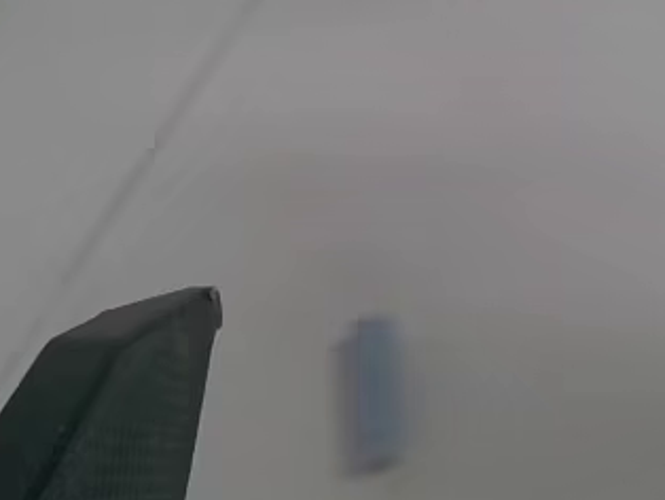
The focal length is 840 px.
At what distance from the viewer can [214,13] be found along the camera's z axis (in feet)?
0.817

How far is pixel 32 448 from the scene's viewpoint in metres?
0.065

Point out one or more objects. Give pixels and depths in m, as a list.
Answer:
- cap (371, 395): 0.181 m

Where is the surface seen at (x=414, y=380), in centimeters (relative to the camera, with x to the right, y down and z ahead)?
(1.8, 2.8, 18.1)

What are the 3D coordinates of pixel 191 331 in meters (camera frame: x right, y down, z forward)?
(-0.015, 0.009, 0.095)

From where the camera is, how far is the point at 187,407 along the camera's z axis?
0.307ft

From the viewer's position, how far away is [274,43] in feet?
0.791

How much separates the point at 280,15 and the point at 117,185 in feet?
0.222

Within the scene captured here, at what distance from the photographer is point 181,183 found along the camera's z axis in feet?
0.738

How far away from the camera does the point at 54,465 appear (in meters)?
0.064

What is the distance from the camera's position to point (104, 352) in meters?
0.075

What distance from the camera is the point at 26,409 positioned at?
0.069 meters
